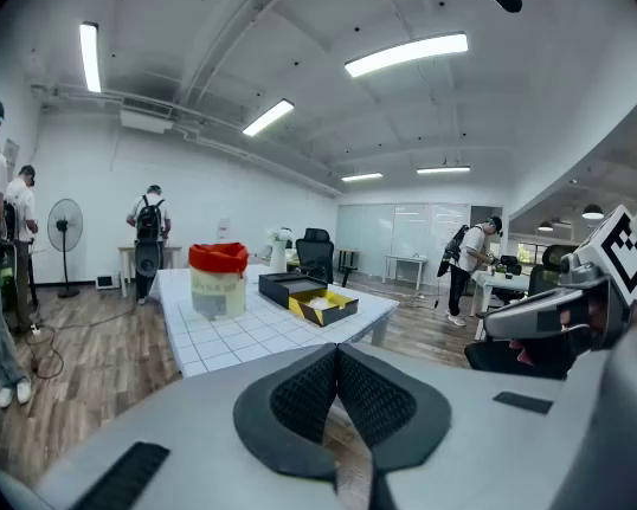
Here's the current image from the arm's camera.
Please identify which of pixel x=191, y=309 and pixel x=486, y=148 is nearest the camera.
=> pixel x=191, y=309
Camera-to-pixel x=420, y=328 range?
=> about 6.4ft
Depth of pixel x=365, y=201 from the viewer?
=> about 18.6ft
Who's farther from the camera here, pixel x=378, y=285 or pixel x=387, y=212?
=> pixel x=387, y=212
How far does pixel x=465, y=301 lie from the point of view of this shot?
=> about 9.6ft
